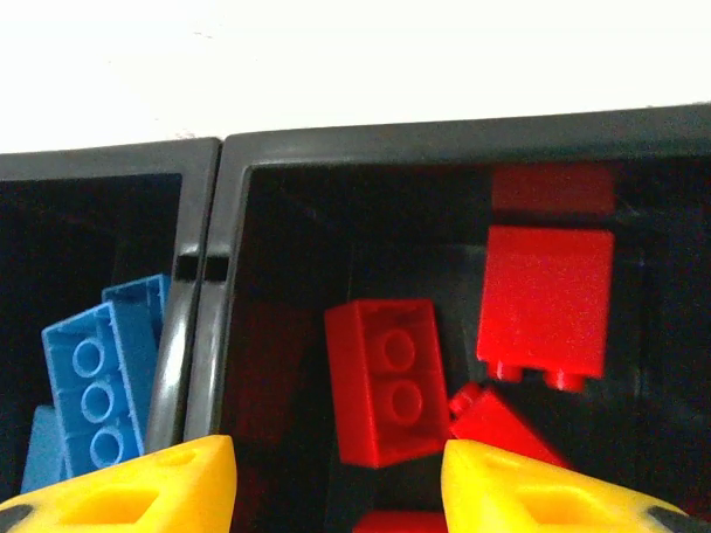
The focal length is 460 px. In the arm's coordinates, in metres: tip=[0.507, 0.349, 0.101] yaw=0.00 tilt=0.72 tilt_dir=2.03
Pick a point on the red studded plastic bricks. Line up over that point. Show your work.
Red studded plastic bricks: pixel (385, 380)
Spot straight below the gripper: (397, 435)
Gap right in the picture ≈ -0.003 m
Gap up in the picture ≈ 0.017 m
Picture right, in the arm's axes = (cos(yaw), sin(yaw)) = (cos(0.00), sin(0.00)) = (1.000, 0.000)
Picture up, in the arm's axes = (-sin(yaw), cos(yaw)) = (0.000, 1.000)
Move = gap right × picture right + gap up × picture up = -0.003 × (1.000, 0.000) + 0.017 × (0.000, 1.000) = (-0.003, 0.017) m
New position = tip + move = (0.507, 0.349) + (-0.003, 0.017) = (0.504, 0.366) m
Length of the move = √((-0.003)² + 0.017²) = 0.017 m
Lined up to begin with (within 0.02 m)? 0.017 < 0.02, so yes
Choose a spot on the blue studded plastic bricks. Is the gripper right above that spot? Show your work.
Blue studded plastic bricks: pixel (97, 397)
Spot straight below the gripper: (397, 435)
Gap right in the picture ≈ -0.103 m
Gap up in the picture ≈ 0.010 m
Picture right, in the arm's axes = (cos(yaw), sin(yaw)) = (cos(0.00), sin(0.00)) = (1.000, 0.000)
Picture up, in the arm's axes = (-sin(yaw), cos(yaw)) = (0.000, 1.000)
Move = gap right × picture right + gap up × picture up = -0.103 × (1.000, 0.000) + 0.010 × (0.000, 1.000) = (-0.103, 0.010) m
New position = tip + move = (0.507, 0.349) + (-0.103, 0.010) = (0.404, 0.359) m
Length of the move = √((-0.103)² + 0.010²) = 0.103 m
Lined up (within 0.02 m)? 0.103 ≥ 0.02, so no
